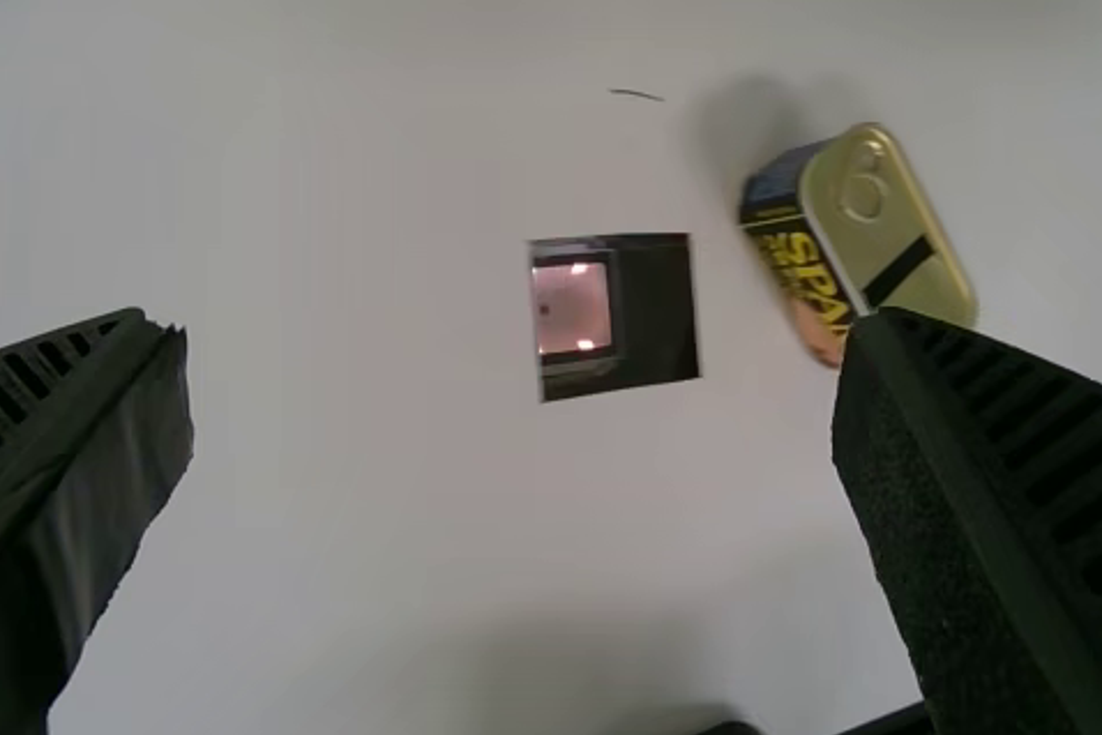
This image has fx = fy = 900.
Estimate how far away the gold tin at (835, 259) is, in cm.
35.8
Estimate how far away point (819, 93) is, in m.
0.401
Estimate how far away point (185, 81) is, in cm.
29.2
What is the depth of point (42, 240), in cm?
27.2
